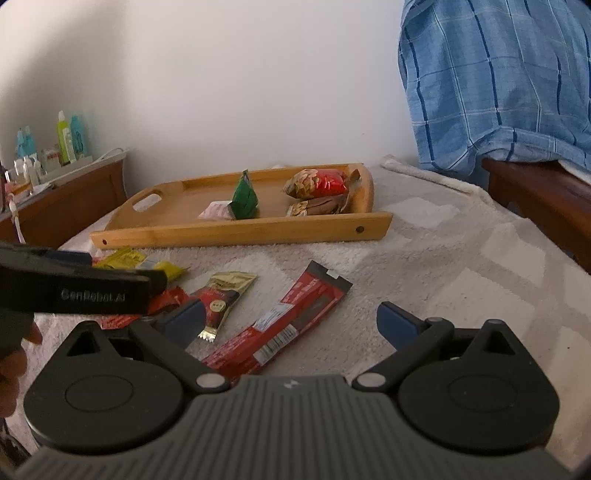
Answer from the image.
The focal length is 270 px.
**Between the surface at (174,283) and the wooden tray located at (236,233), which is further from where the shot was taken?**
The wooden tray located at (236,233)

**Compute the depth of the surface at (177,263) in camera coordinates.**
26.4 centimeters

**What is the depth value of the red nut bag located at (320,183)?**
34.3 centimeters

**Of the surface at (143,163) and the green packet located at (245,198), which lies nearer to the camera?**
The green packet located at (245,198)

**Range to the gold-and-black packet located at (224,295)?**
20.0 centimeters

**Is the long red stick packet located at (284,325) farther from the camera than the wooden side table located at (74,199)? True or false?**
False

